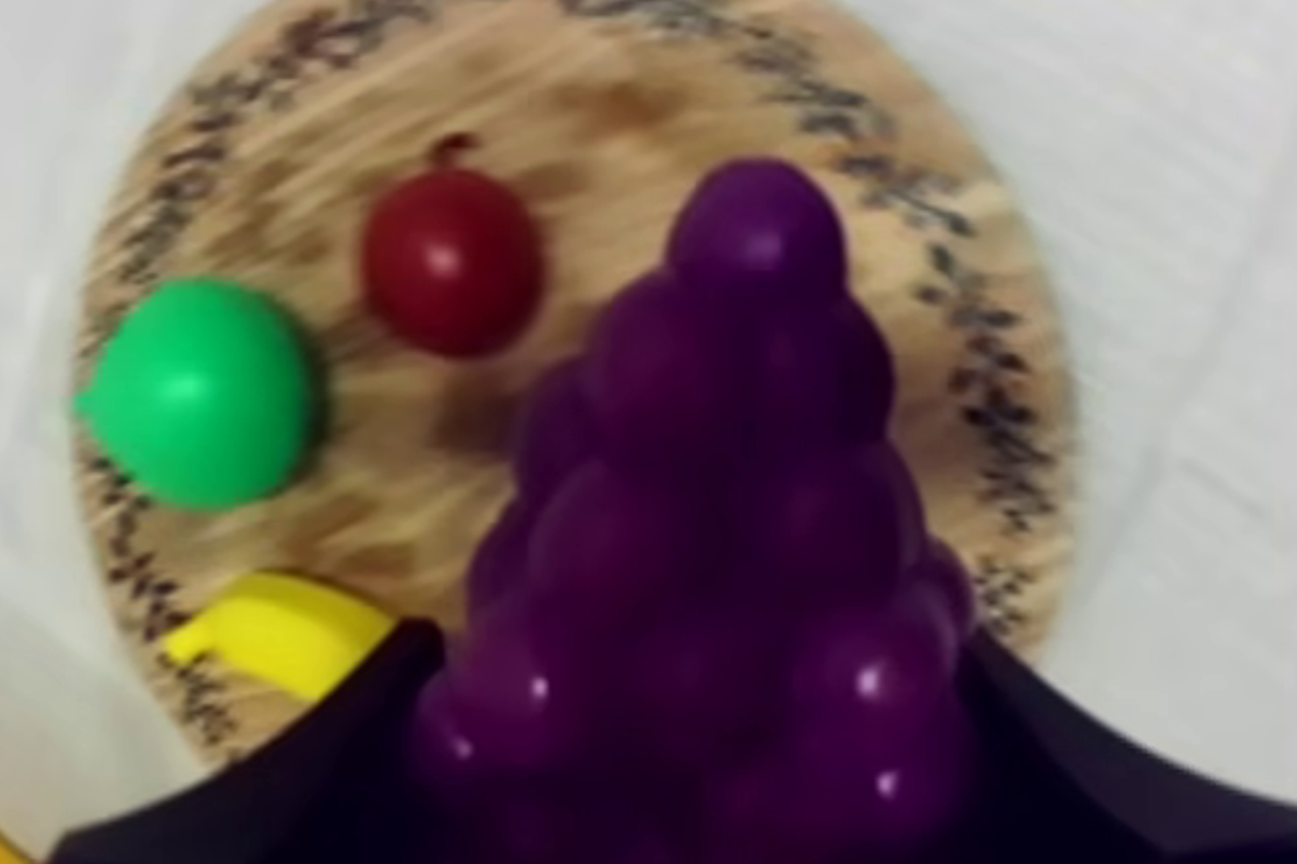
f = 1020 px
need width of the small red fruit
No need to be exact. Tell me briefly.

Something like 0.05 metres.

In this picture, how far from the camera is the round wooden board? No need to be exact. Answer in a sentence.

Its depth is about 0.27 metres.

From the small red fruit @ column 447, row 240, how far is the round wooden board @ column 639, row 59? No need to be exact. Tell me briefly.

0.08 metres or so.

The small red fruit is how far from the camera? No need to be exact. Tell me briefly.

Looks like 0.25 metres.

